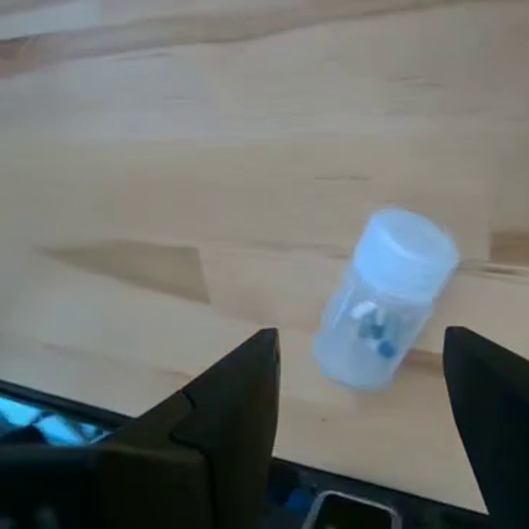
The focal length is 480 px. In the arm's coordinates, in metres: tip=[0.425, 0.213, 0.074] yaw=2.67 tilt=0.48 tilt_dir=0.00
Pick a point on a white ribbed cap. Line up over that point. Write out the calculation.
White ribbed cap: pixel (407, 252)
Where the gripper would land: (443, 216)
Gap right in the picture ≈ -0.009 m
Gap up in the picture ≈ -0.013 m
Picture right, in the arm's axes = (cos(yaw), sin(yaw)) = (cos(2.67), sin(2.67)) = (-0.891, 0.454)
Picture up, in the arm's axes = (-sin(yaw), cos(yaw)) = (-0.454, -0.891)
Move = gap right × picture right + gap up × picture up = -0.009 × (-0.891, 0.454) + (-0.013) × (-0.454, -0.891) = (0.014, 0.007) m
New position = tip + move = (0.425, 0.213) + (0.014, 0.007) = (0.439, 0.220) m
Distance to move = √(0.014² + 0.007²) = 0.016 m
Lined up to begin with (within 0.02 m)? 0.016 < 0.02, so yes
